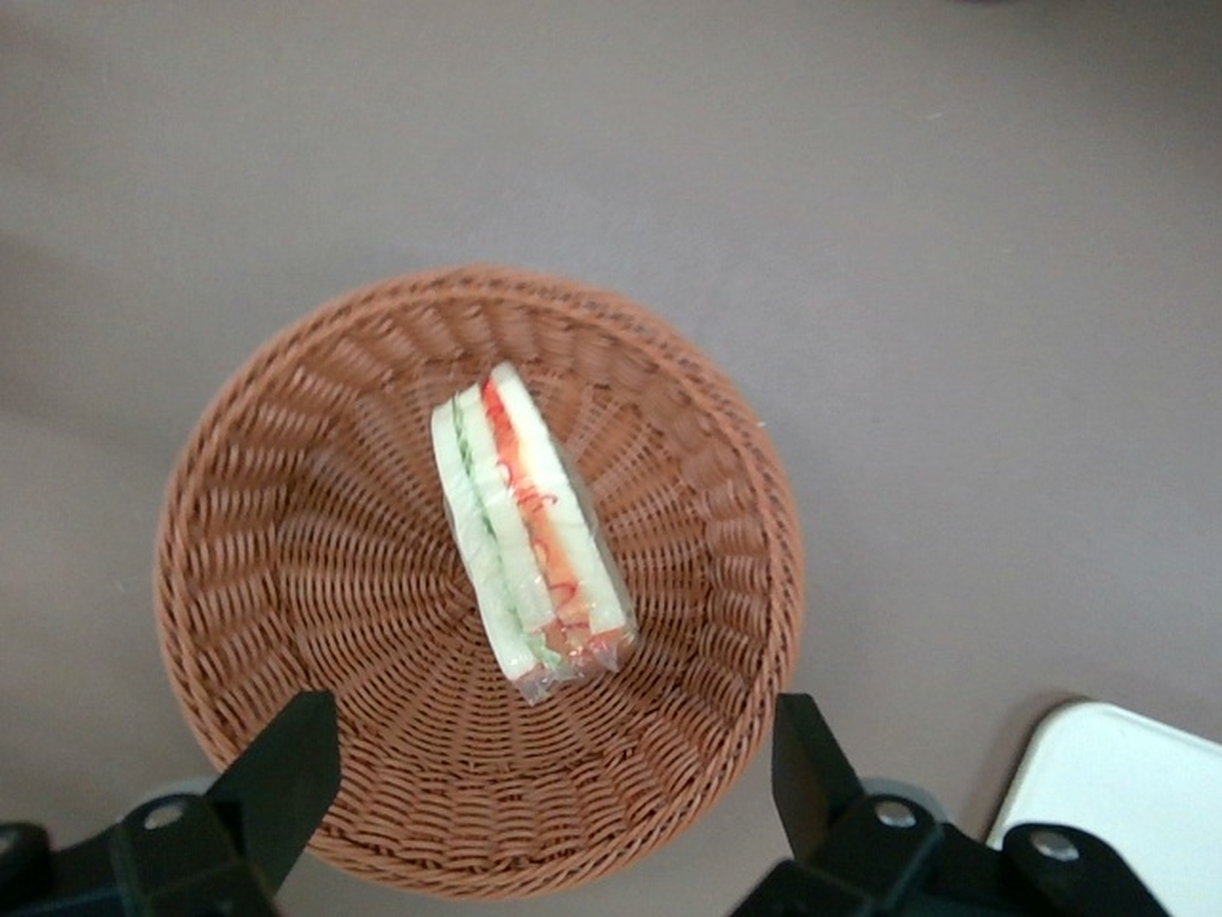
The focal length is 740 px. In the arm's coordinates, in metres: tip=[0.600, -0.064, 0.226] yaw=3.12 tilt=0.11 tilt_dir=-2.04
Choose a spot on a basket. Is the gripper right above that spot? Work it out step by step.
Basket: pixel (285, 574)
Where the gripper would land: (567, 596)
Error right in the picture ≈ -0.144 m
Error up in the picture ≈ -0.012 m (measured parallel to the ground, though from here the point appears above the landing spot)
Picture right, in the arm's axes = (cos(yaw), sin(yaw)) = (cos(3.12), sin(3.12)) = (-1.000, 0.022)
Picture up, in the arm's axes = (-sin(yaw), cos(yaw)) = (-0.022, -1.000)
Move = error right * picture right + error up * picture up = -0.144 * (-1.000, 0.022) + (-0.012) * (-0.022, -1.000) = (0.144, 0.009) m
New position = tip + move = (0.600, -0.064) + (0.144, 0.009) = (0.744, -0.055) m
Distance to move = sqrt(0.144^2 + 0.009^2) = 0.144 m
Lined up (within 0.02 m)? 0.144 >= 0.02, so no
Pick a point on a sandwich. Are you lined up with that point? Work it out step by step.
Sandwich: pixel (527, 539)
Where the gripper would land: (567, 596)
Error right in the picture ≈ -0.014 m
Error up in the picture ≈ 0.018 m
Picture right, in the arm's axes = (cos(yaw), sin(yaw)) = (cos(3.12), sin(3.12)) = (-1.000, 0.022)
Picture up, in the arm's axes = (-sin(yaw), cos(yaw)) = (-0.022, -1.000)
Move = error right * picture right + error up * picture up = -0.014 * (-1.000, 0.022) + 0.018 * (-0.022, -1.000) = (0.014, -0.018) m
New position = tip + move = (0.600, -0.064) + (0.014, -0.018) = (0.614, -0.082) m
Distance to move = sqrt(0.014^2 + (-0.018)^2) = 0.023 m
Lined up (within 0.02 m)? 0.023 >= 0.02, so no
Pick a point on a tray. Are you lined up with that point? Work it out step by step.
Tray: pixel (1125, 784)
Where the gripper would land: (567, 596)
Error right in the picture ≈ 0.311 m
Error up in the picture ≈ -0.147 m
Picture right, in the arm's axes = (cos(yaw), sin(yaw)) = (cos(3.12), sin(3.12)) = (-1.000, 0.022)
Picture up, in the arm's axes = (-sin(yaw), cos(yaw)) = (-0.022, -1.000)
Move = error right * picture right + error up * picture up = 0.311 * (-1.000, 0.022) + (-0.147) * (-0.022, -1.000) = (-0.308, 0.154) m
New position = tip + move = (0.600, -0.064) + (-0.308, 0.154) = (0.292, 0.090) m
Distance to move = sqrt((-0.308)^2 + 0.154^2) = 0.344 m
Lined up (within 0.02 m)? 0.344 >= 0.02, so no
